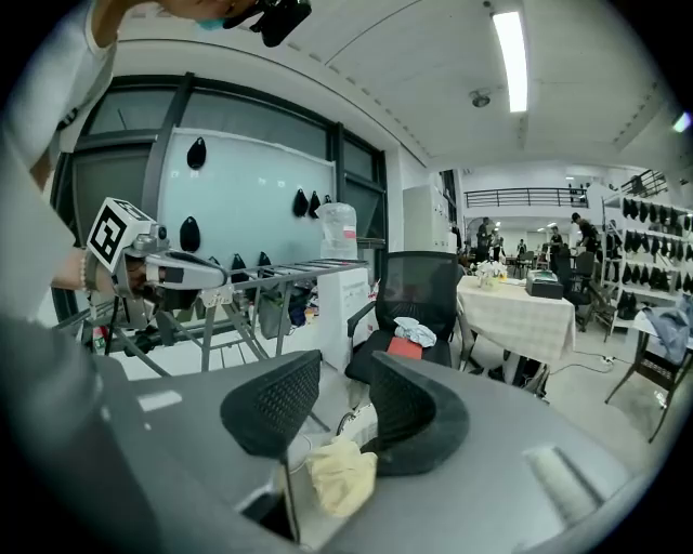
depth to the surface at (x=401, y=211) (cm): 218
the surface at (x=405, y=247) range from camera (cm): 221
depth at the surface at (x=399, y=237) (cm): 225
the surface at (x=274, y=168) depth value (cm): 129
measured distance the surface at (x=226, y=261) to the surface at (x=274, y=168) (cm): 92
